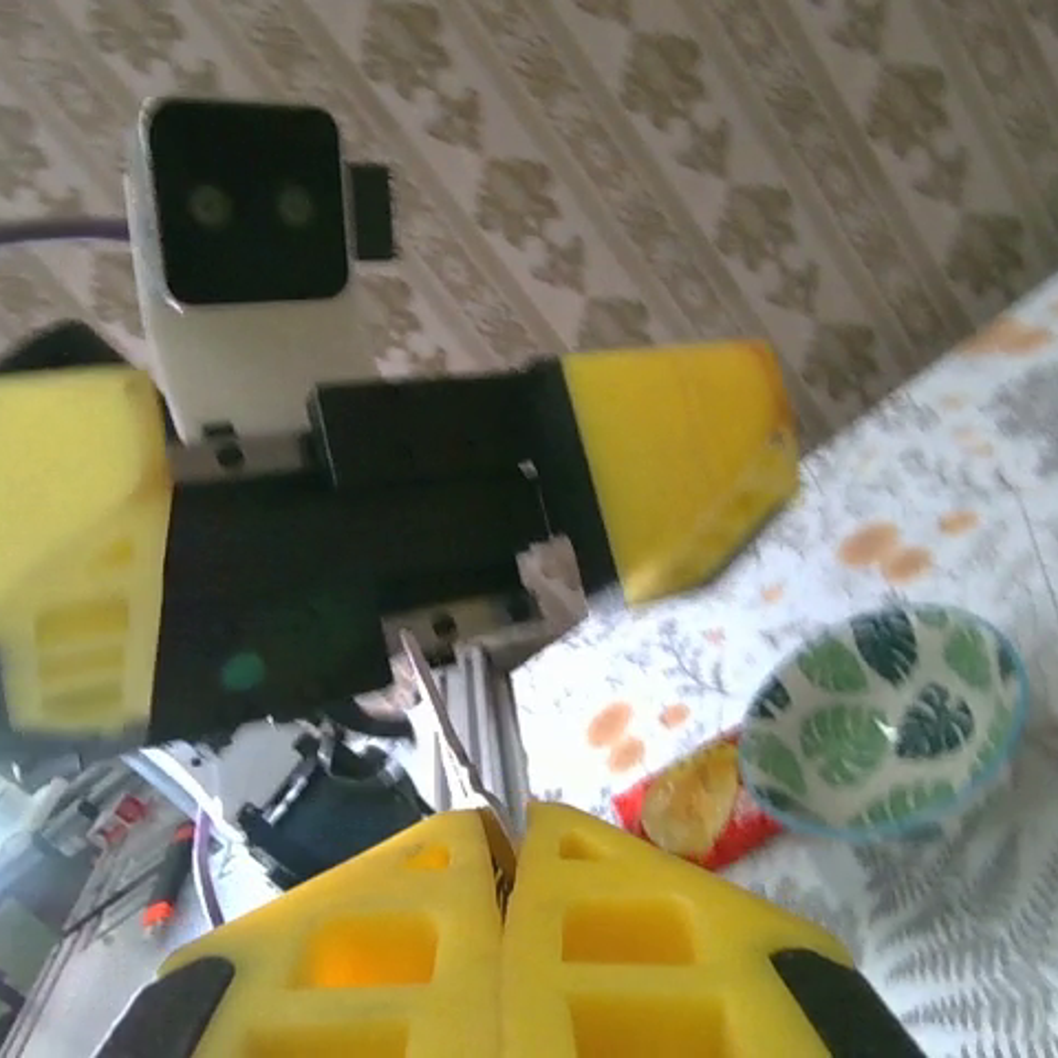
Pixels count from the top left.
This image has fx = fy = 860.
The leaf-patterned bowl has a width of 0.120 m.
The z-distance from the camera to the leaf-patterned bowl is 0.404 m.
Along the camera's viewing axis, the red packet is 0.439 m out.
